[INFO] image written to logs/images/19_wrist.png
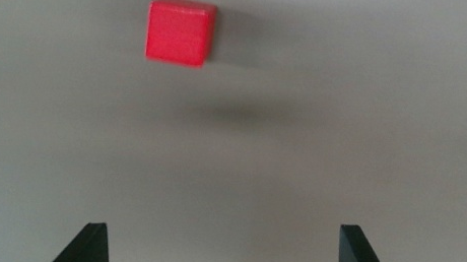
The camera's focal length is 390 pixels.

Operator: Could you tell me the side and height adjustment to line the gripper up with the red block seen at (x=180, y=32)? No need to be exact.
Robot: left by 5 cm, up by 9 cm
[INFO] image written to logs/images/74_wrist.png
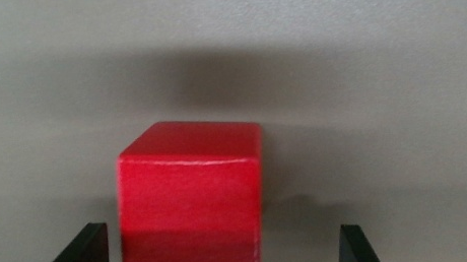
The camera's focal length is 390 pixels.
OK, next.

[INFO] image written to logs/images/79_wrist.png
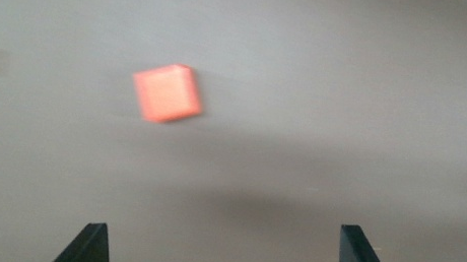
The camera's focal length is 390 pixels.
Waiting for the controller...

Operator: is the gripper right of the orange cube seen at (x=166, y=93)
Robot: yes
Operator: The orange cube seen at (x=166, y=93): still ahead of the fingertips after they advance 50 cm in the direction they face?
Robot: no
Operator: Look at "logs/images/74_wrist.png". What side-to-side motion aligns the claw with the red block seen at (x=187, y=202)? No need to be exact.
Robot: left by 1 cm
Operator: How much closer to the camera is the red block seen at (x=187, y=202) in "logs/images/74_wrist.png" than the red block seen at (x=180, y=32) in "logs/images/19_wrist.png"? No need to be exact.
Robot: 20 cm
